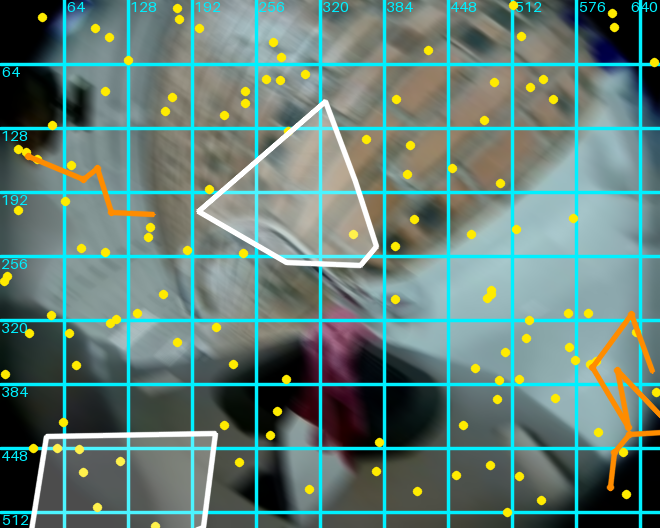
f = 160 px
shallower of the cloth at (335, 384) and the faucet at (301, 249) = The cloth
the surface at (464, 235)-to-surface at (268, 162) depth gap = 7.3 cm
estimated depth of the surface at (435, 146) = 13.5 cm
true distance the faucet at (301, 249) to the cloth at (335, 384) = 15.0 cm
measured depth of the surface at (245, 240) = 36.6 cm
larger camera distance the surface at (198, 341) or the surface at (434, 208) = The surface at (198, 341)
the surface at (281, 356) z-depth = 6.7 cm
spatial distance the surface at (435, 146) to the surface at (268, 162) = 25.5 cm
